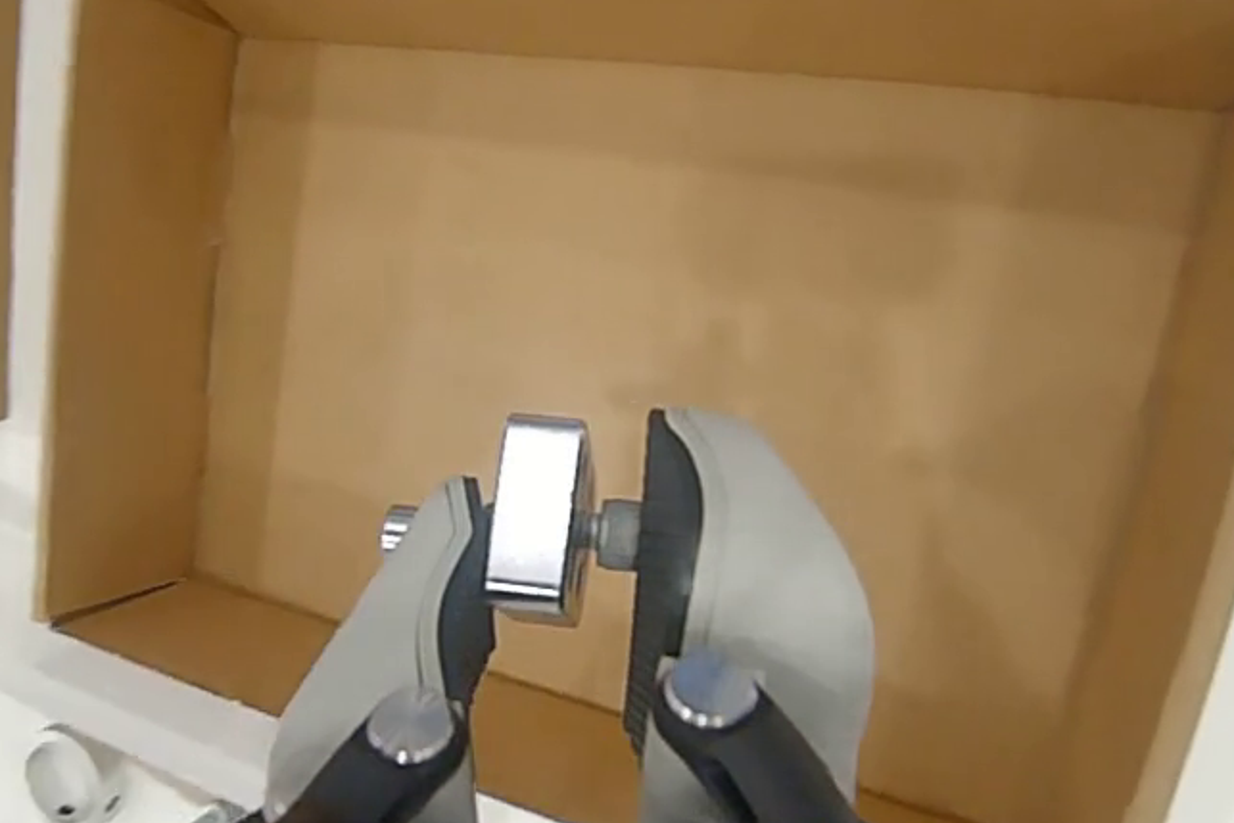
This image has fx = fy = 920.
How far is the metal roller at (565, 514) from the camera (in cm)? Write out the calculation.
Actual size: about 2.7 cm
Edge pixels: (554, 622), (575, 421)
Size in the image = sqrt((575 - 554)^2 + (622 - 421)^2) = 202 px
Distance from the camera = focal length * actual size / size in the image = 920 * 2.7 / 202 = 12.3 cm
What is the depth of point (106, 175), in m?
0.283
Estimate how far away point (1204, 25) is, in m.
0.189
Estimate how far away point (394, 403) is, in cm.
31.5
